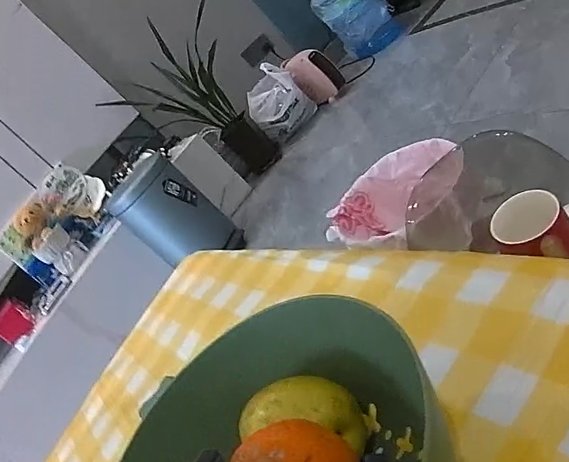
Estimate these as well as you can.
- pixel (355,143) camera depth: 1.70m
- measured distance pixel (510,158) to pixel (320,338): 0.47m
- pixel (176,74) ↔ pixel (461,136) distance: 1.21m
